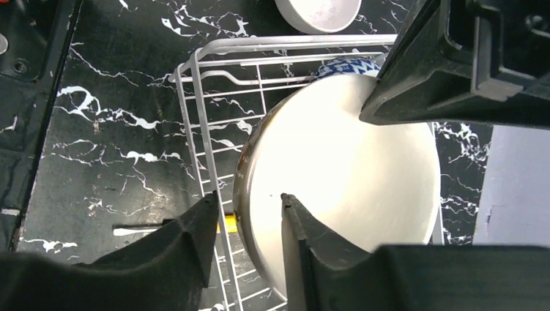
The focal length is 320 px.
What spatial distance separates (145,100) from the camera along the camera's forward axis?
12.35 inches

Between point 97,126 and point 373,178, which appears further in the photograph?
point 97,126

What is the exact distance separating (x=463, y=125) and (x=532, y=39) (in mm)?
579

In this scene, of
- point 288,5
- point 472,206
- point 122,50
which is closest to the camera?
point 122,50

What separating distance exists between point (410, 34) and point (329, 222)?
4.41 inches

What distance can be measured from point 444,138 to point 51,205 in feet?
1.88

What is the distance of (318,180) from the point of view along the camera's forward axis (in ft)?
0.63

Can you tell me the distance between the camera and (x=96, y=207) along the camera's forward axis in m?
0.29

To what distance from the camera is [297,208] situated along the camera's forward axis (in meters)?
0.12

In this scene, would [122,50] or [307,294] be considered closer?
[307,294]

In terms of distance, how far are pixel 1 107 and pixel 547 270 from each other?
1.141 ft

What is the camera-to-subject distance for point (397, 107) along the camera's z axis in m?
0.15

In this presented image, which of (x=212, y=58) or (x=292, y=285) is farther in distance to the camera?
(x=212, y=58)

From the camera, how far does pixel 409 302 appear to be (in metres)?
0.03

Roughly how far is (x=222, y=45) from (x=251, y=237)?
129mm

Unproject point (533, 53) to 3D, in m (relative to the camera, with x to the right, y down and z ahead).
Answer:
(0.062, -0.024, 0.078)

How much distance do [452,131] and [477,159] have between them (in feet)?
0.32

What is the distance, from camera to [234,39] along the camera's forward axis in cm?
21.0

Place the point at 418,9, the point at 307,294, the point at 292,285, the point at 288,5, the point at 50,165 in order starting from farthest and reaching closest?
the point at 288,5
the point at 50,165
the point at 418,9
the point at 292,285
the point at 307,294

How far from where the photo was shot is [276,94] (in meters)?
0.39

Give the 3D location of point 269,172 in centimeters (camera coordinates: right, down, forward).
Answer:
(-0.3, 0.9, 16.4)

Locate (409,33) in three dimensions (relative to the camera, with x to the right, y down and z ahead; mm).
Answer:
(53, -48, 128)

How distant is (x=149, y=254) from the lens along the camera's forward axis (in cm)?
7.5
